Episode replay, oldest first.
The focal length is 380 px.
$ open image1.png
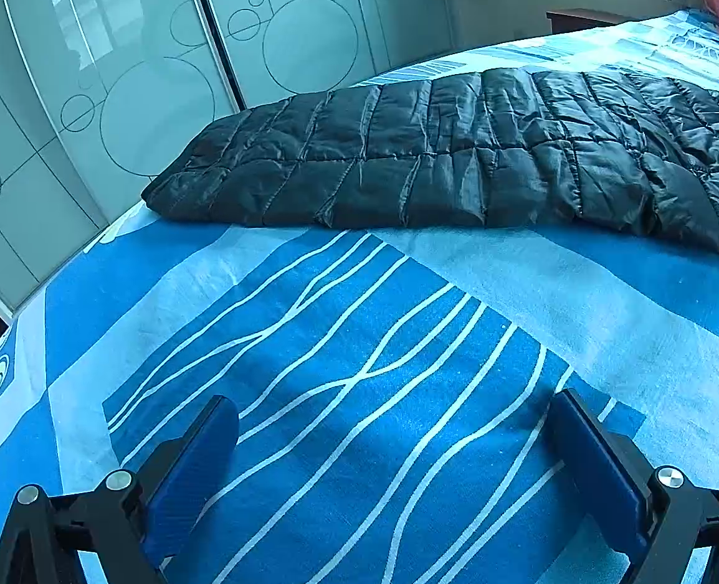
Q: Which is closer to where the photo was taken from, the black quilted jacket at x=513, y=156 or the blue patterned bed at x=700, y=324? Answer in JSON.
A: {"result": "blue patterned bed"}
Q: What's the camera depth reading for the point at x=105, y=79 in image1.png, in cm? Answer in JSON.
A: {"result_cm": 99.7}
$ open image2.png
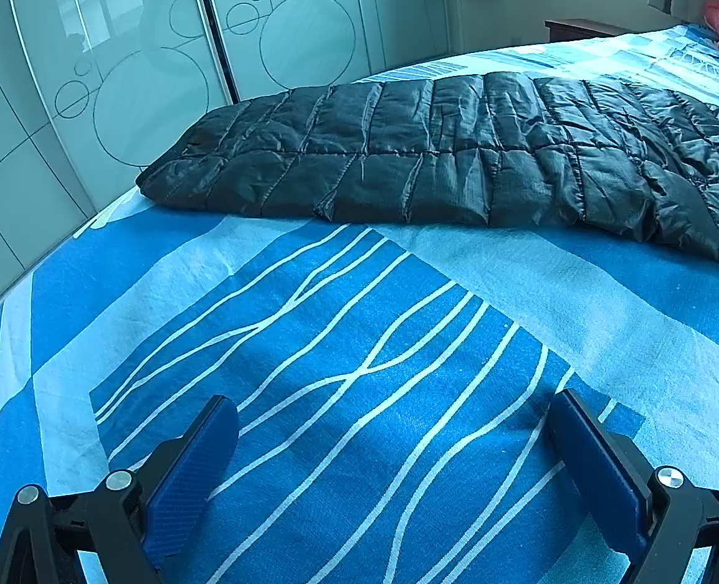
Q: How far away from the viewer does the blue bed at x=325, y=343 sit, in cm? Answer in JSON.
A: {"result_cm": 12.9}
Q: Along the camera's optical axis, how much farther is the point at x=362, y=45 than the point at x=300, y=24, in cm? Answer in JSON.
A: {"result_cm": 23.4}
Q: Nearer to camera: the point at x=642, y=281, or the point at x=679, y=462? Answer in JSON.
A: {"result": "point at x=679, y=462"}
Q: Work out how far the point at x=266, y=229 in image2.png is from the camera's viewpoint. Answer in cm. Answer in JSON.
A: {"result_cm": 17.7}
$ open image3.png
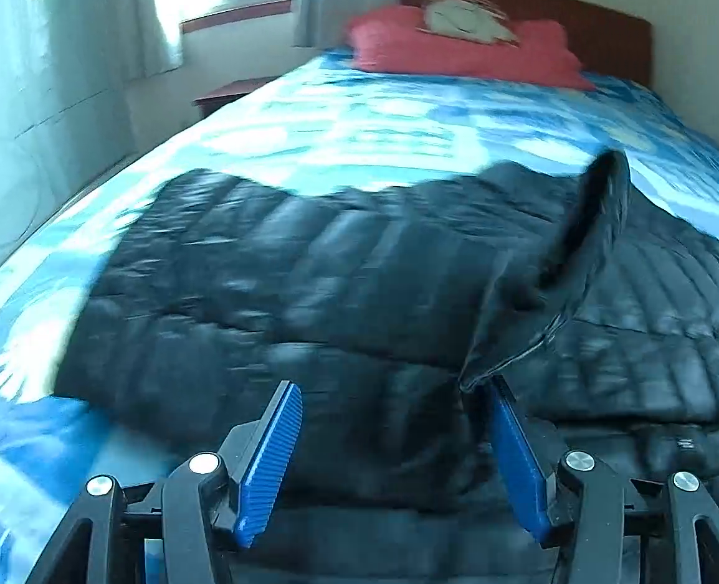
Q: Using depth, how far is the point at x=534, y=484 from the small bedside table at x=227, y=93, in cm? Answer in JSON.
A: {"result_cm": 167.9}
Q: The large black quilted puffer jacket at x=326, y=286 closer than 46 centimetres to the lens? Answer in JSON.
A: {"result": true}
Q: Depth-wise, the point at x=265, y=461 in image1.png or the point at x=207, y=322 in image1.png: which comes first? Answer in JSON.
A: {"result": "point at x=265, y=461 in image1.png"}
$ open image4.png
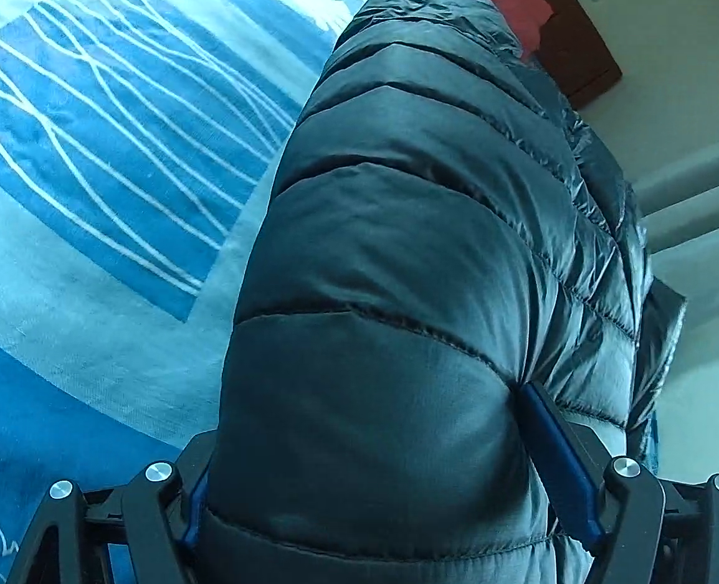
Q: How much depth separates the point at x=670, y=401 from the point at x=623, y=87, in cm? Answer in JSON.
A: {"result_cm": 48.6}
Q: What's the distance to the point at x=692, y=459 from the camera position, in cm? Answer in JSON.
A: {"result_cm": 48.0}
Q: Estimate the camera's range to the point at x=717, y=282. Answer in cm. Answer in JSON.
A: {"result_cm": 51.6}
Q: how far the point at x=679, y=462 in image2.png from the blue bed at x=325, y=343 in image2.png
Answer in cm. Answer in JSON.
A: {"result_cm": 12.3}
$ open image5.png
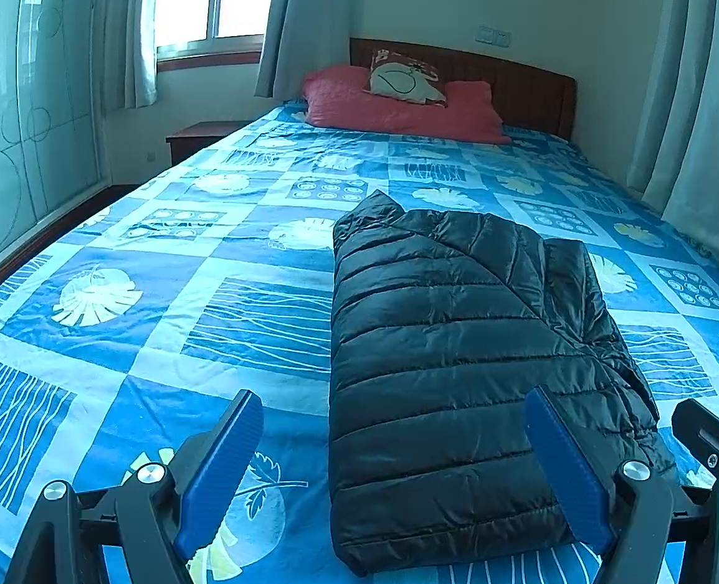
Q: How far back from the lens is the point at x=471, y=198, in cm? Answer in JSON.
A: {"result_cm": 74.6}
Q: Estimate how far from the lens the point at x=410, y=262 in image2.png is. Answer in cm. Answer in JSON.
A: {"result_cm": 14.8}
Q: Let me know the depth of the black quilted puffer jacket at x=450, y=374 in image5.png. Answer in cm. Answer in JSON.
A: {"result_cm": 22.5}
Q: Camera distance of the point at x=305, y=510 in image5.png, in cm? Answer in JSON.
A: {"result_cm": 21.5}
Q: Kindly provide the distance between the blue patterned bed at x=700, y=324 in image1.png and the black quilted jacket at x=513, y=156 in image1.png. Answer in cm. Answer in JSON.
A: {"result_cm": 11.2}
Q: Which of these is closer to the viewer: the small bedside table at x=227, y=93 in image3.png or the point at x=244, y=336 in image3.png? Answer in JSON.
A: {"result": "point at x=244, y=336 in image3.png"}
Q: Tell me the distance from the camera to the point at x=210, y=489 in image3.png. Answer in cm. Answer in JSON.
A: {"result_cm": 6.8}
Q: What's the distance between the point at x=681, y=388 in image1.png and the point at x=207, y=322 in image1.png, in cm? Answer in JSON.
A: {"result_cm": 18.0}
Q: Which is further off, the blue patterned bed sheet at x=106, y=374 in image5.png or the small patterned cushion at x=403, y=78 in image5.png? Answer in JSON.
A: {"result": "small patterned cushion"}
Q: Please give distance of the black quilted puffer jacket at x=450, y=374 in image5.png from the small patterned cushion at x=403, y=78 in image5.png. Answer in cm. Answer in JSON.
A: {"result_cm": 143.2}
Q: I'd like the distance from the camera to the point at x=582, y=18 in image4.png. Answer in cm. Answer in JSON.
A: {"result_cm": 104.5}
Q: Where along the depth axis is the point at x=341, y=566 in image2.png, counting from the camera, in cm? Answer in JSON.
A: {"result_cm": 8.1}
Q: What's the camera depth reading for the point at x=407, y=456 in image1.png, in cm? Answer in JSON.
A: {"result_cm": 10.0}
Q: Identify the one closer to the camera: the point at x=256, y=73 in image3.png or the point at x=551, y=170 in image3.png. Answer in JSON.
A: {"result": "point at x=551, y=170 in image3.png"}
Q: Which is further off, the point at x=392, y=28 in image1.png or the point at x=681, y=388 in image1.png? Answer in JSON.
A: {"result": "point at x=392, y=28 in image1.png"}
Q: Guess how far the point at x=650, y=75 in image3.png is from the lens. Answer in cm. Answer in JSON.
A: {"result_cm": 104.6}
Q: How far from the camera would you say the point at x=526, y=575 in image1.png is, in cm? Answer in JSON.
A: {"result_cm": 7.1}
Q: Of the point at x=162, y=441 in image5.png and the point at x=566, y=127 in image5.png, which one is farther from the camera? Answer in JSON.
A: {"result": "point at x=566, y=127 in image5.png"}
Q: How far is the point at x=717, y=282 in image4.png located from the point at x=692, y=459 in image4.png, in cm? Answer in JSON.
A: {"result_cm": 36.8}
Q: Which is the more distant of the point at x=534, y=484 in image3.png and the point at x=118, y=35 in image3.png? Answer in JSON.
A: {"result": "point at x=118, y=35 in image3.png"}
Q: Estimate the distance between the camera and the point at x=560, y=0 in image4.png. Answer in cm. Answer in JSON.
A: {"result_cm": 101.1}
